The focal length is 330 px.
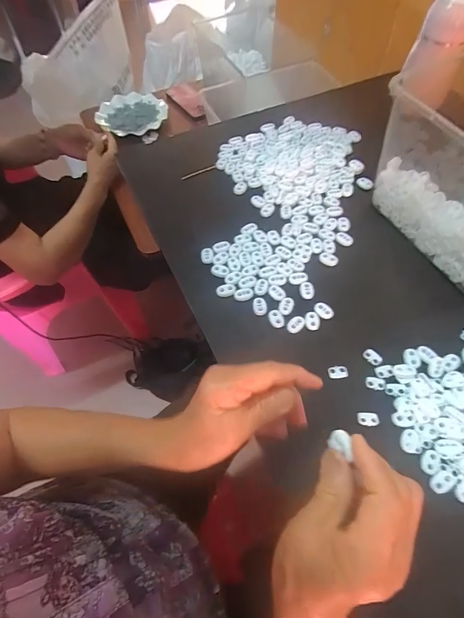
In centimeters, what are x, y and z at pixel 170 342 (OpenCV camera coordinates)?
(-21.6, 12.4, 117.9)

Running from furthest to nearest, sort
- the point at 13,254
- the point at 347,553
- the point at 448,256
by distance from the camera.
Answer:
the point at 13,254
the point at 448,256
the point at 347,553

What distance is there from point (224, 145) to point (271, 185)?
113 mm

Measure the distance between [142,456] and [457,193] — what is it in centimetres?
51.5

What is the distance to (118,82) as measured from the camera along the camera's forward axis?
4.272ft

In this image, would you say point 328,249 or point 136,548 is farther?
point 328,249

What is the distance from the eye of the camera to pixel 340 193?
0.49m

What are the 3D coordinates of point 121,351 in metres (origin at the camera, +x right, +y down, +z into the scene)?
(-0.385, 0.157, 1.169)

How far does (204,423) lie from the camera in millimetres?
234

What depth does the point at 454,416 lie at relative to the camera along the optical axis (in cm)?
31.0

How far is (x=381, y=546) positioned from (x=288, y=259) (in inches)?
12.52

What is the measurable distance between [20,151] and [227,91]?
0.55 m

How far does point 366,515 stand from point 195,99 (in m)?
1.10

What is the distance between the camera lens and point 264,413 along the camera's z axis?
24.8 cm

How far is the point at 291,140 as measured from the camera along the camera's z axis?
1.789ft

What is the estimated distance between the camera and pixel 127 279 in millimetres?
953

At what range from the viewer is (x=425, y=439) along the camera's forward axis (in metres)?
0.30

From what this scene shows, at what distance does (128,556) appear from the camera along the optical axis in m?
0.28

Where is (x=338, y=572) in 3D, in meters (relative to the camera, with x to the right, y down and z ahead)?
(0.058, 0.145, 0.169)

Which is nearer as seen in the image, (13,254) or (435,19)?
(435,19)

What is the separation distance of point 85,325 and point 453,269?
0.93 m

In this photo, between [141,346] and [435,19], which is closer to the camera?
[435,19]

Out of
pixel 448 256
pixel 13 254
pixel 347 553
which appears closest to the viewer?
pixel 347 553
